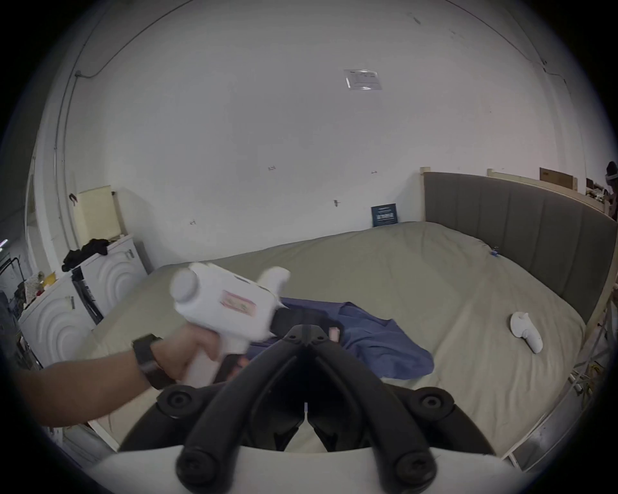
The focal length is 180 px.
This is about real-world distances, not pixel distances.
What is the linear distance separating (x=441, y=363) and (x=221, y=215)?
1.27 metres

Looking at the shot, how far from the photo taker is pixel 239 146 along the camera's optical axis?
0.95 m

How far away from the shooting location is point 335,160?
1.00 m

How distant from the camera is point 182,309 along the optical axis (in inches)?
5.40

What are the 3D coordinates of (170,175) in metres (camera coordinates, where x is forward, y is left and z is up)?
(0.983, 0.979, 0.506)

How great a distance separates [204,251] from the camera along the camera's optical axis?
118.2cm

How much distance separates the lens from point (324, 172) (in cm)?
102.3

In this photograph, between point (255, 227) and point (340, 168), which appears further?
point (255, 227)

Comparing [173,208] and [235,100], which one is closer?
[235,100]

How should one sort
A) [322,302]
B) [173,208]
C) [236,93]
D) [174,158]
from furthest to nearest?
[173,208], [174,158], [236,93], [322,302]

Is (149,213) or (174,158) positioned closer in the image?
(174,158)

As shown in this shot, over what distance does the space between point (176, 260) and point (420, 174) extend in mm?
1878

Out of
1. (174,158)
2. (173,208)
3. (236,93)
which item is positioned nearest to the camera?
(236,93)

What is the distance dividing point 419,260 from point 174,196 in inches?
58.76

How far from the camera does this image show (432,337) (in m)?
0.32

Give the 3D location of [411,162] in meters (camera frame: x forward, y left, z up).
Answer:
(0.991, -0.667, 0.553)

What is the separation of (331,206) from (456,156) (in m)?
1.05

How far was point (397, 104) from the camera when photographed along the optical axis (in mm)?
851

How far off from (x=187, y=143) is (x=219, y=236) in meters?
0.69

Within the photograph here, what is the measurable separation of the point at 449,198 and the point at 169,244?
1.88 metres

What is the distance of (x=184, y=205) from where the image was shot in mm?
1064

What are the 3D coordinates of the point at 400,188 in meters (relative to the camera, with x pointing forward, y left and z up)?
(1.055, -0.596, 0.382)

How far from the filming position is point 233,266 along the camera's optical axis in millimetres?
937
